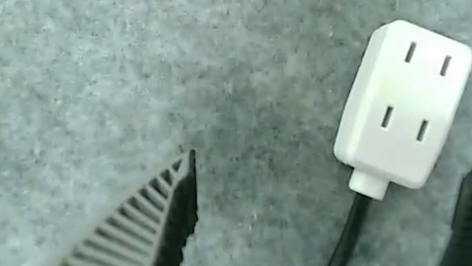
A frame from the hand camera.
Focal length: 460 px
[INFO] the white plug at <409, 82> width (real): 33 millimetres
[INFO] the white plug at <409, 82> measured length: 57 millimetres
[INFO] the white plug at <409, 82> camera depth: 148 millimetres
